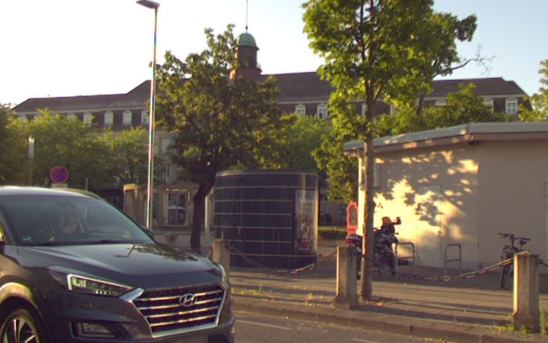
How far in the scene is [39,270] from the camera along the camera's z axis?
479cm

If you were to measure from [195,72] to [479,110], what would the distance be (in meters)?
13.4

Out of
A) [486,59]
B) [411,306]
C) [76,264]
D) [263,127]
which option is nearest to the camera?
[76,264]

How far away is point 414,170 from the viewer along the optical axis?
2079 centimetres

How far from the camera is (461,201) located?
19120mm

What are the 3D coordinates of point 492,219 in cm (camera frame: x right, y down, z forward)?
(602, 128, 1846)

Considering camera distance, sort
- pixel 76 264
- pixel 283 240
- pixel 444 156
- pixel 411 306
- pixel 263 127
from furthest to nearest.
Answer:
pixel 263 127
pixel 444 156
pixel 283 240
pixel 411 306
pixel 76 264

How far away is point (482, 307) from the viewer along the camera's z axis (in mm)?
11030

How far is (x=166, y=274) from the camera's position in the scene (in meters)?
4.86

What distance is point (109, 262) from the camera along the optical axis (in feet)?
16.7

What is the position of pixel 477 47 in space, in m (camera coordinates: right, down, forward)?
(7.99, -4.74, 26.54)

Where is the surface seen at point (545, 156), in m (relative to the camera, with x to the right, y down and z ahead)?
(7.28, -0.39, 18.14)

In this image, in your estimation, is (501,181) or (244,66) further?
(244,66)

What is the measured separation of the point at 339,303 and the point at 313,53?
13.2 ft

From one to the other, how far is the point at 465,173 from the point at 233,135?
8.99m

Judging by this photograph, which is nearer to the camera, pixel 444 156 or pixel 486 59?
pixel 444 156

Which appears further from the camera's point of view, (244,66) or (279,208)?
(244,66)

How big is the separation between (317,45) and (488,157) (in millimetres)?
9223

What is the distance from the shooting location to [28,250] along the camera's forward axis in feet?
16.6

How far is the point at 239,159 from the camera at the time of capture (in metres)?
22.1

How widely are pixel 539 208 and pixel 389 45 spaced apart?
899 centimetres

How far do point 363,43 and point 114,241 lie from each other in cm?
685

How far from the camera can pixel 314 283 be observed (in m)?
14.6
